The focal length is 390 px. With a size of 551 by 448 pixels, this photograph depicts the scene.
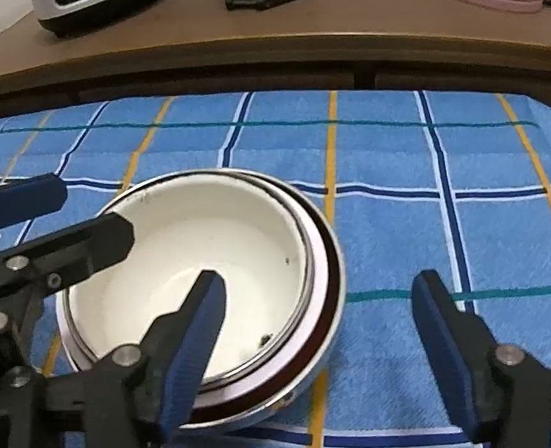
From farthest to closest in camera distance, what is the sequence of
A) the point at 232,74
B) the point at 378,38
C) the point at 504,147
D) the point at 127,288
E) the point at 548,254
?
the point at 232,74 > the point at 378,38 > the point at 504,147 > the point at 548,254 > the point at 127,288

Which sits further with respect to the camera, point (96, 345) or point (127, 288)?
point (127, 288)

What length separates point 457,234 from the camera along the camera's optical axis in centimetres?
22.6

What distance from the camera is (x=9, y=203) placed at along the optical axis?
15.0 centimetres

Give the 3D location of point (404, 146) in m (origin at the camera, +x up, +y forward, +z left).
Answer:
(0.058, 0.281, -0.097)

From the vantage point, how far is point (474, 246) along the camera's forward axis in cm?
21.8

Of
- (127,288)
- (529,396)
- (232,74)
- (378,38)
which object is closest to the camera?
(529,396)

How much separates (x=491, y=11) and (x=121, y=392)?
0.480 m

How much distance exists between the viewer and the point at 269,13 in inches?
15.12

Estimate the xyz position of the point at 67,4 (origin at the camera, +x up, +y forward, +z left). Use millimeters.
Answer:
(269, 396, 279)

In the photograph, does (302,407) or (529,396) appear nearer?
(529,396)

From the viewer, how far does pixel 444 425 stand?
156 mm

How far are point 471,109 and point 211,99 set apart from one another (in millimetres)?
242

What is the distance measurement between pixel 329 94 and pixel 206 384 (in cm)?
28.5

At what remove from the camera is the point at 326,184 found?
265 millimetres

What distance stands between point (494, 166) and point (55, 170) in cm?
37.0

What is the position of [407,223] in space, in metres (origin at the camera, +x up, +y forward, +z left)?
(-0.001, 0.237, -0.083)

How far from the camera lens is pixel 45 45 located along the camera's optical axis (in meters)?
0.449

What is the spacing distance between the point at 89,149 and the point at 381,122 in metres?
0.262

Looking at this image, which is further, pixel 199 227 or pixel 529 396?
pixel 199 227

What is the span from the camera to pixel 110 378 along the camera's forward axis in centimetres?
7.4

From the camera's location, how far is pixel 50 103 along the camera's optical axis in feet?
1.421

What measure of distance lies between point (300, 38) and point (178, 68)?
0.444ft
